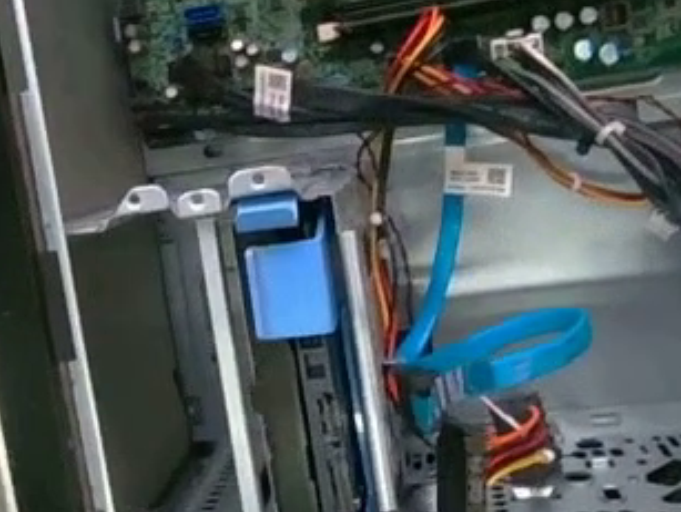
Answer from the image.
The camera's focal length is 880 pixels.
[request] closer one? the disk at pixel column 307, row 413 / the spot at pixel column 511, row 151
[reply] The disk at pixel column 307, row 413.
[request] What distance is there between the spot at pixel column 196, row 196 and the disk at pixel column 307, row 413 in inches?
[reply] Looks like 2.8in.
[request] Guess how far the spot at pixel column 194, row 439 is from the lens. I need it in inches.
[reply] It's 16.1in away.
